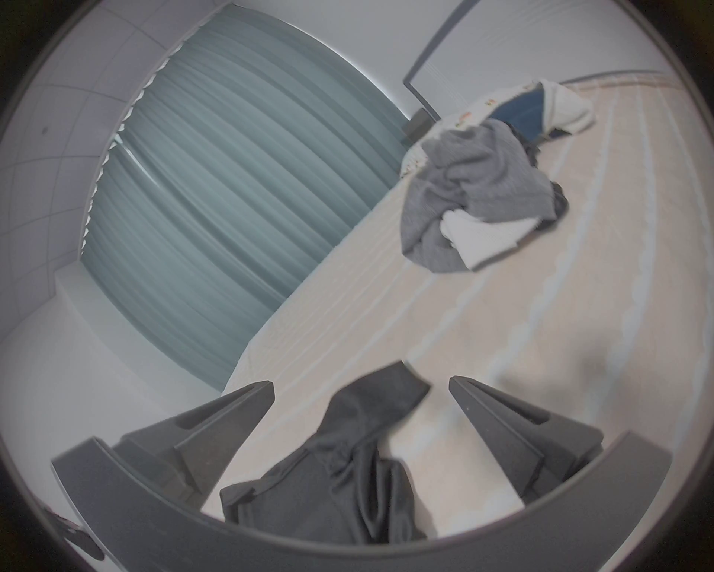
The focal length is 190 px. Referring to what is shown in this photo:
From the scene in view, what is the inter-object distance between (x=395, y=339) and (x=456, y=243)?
14.0 centimetres

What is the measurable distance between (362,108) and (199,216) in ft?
4.908

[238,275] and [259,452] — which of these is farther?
[238,275]

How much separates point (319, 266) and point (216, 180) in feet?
3.505

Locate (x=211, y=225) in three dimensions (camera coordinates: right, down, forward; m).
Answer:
(-1.129, -0.478, 1.243)

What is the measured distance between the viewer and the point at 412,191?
0.283m

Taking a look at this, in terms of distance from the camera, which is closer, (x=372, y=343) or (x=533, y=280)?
(x=533, y=280)

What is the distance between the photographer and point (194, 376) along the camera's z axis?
1.753 metres

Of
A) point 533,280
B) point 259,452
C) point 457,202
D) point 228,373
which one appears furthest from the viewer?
point 228,373

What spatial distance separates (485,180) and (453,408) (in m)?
0.219

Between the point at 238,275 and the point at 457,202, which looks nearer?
the point at 457,202

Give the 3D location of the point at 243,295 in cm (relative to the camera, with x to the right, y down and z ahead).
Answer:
(-95.3, 7.8, 148.9)

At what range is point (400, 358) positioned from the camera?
0.684 feet

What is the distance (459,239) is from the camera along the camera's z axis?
0.209 meters

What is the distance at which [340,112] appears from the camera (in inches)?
43.33

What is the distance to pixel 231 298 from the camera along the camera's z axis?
1481 millimetres

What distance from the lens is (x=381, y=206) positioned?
92.1cm

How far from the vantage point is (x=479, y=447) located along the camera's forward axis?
0.093 meters

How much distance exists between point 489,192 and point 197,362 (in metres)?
2.618

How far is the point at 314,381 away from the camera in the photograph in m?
0.307

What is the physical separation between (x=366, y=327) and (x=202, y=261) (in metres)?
1.678

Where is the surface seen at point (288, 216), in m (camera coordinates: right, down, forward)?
(-0.492, -0.512, 1.312)

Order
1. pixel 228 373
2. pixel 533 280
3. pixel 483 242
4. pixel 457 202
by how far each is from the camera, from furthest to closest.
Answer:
pixel 228 373
pixel 457 202
pixel 483 242
pixel 533 280
